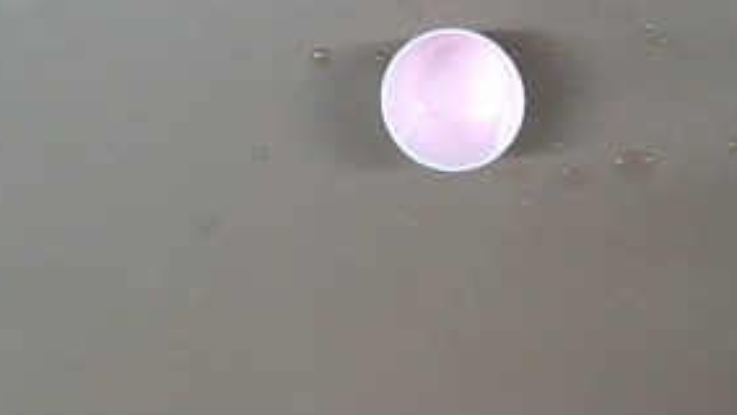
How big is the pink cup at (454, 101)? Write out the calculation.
Actual span ≈ 7.9 cm
Edge pixels: (380, 101), (525, 101)
Span in the image = 525 − 380 = 145 px
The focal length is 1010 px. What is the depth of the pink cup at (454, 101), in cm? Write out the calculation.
Distance from the camera = focal length × actual span ÷ span in the image = 1010 × 7.9 ÷ 145 = 55.0 cm
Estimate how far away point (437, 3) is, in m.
0.61
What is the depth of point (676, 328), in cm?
64.5
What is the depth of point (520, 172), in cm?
63.0
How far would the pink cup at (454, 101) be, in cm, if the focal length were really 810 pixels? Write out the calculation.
Distance from the camera = focal length × actual span ÷ span in the image = 810 × 7.9 ÷ 145 = 44.1 cm
